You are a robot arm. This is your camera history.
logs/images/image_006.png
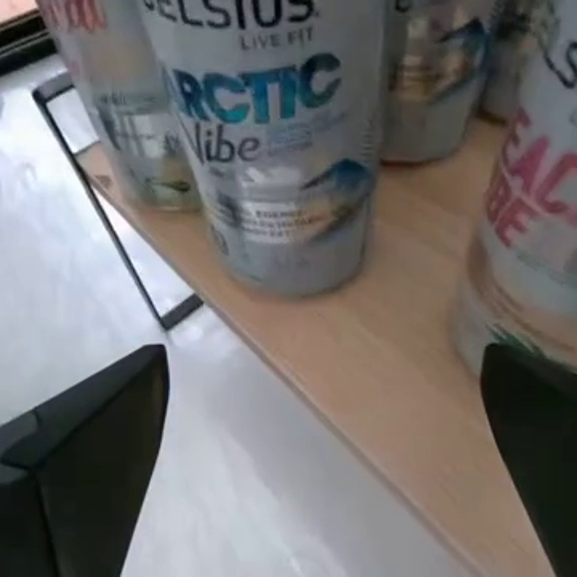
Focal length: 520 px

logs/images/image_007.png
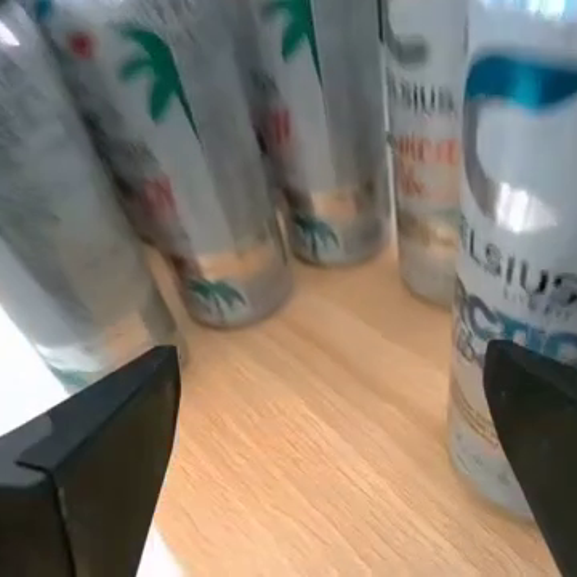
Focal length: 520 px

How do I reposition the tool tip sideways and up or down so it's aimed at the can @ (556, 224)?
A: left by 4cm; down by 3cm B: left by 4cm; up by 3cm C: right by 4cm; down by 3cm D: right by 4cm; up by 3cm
D
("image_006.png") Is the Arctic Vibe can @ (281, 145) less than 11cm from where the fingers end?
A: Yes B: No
A
